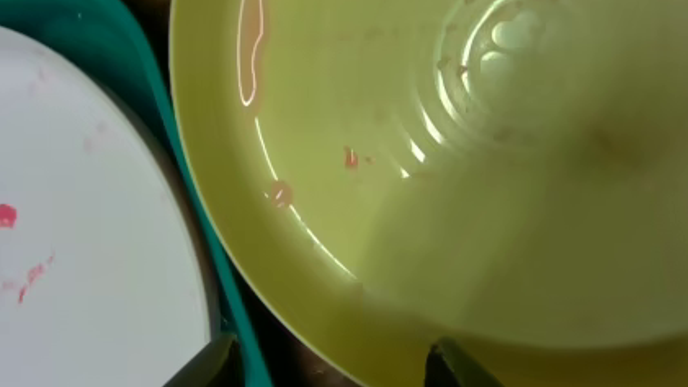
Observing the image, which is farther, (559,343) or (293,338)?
(293,338)

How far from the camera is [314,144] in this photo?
155mm

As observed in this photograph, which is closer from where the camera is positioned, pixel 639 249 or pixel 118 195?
pixel 639 249

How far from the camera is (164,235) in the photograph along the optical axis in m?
0.169

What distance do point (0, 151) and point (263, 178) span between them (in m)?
0.104

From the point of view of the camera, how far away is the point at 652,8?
0.123m

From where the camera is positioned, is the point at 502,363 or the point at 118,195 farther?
the point at 118,195

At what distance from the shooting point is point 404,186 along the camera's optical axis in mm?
149

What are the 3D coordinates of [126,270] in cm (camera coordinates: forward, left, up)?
(17.8, 7.3, -2.6)

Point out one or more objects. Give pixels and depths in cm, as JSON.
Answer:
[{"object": "yellow-green plate", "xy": [551, 123], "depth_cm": 13.4}]

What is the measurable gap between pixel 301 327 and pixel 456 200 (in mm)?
56

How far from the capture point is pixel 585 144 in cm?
13.3

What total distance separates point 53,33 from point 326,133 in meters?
0.097

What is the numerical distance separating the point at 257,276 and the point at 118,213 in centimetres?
5.8

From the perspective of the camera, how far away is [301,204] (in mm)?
159

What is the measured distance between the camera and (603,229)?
0.135m

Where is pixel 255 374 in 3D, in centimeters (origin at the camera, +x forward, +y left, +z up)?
(15.8, 2.6, -5.3)

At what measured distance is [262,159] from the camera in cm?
15.8
